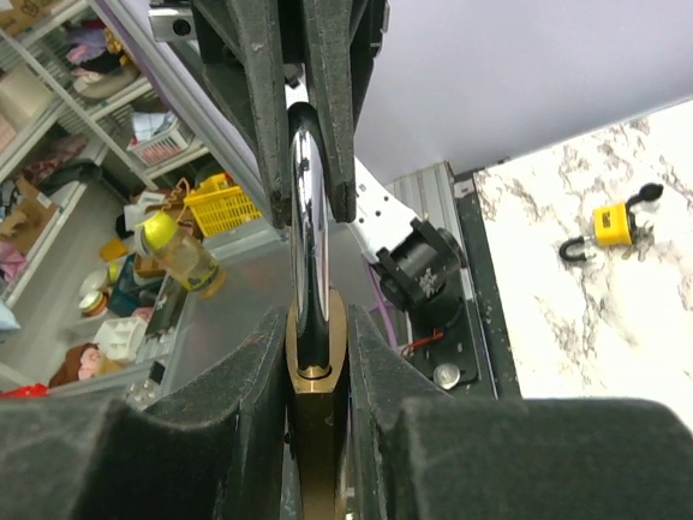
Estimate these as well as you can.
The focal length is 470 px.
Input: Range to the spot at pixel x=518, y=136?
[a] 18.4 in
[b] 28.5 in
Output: b
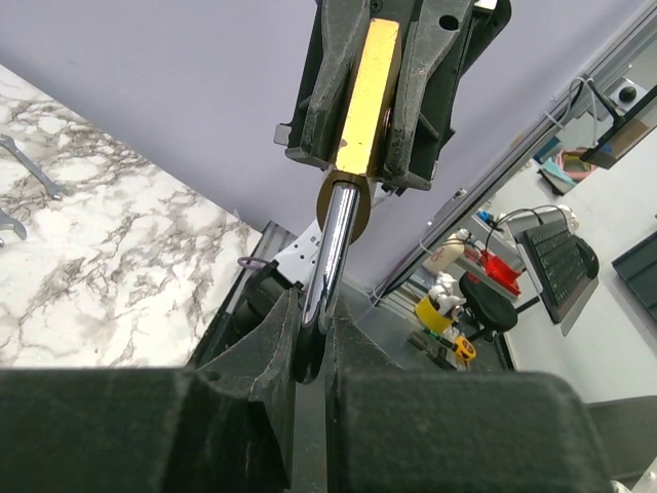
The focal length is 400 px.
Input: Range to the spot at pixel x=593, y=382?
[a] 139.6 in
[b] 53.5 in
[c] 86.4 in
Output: c
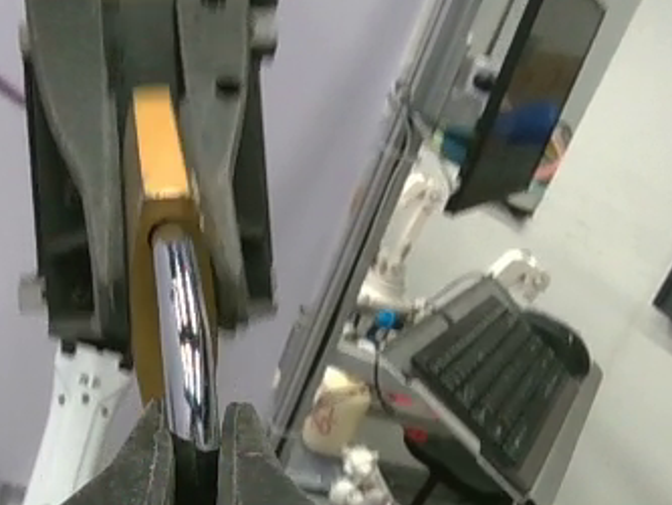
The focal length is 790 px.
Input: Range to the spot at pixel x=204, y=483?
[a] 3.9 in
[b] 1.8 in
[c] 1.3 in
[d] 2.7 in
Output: a
